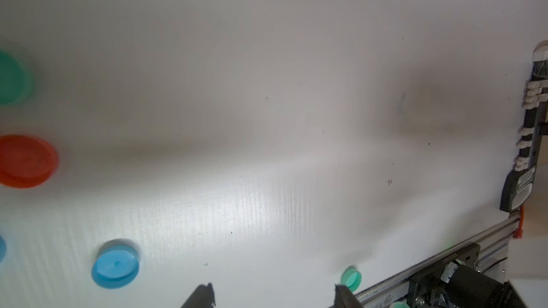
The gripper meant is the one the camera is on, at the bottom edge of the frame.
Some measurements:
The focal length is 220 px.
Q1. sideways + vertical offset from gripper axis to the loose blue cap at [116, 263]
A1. 4.1 inches left, 1.1 inches down

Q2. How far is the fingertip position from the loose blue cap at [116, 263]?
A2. about 4.6 inches

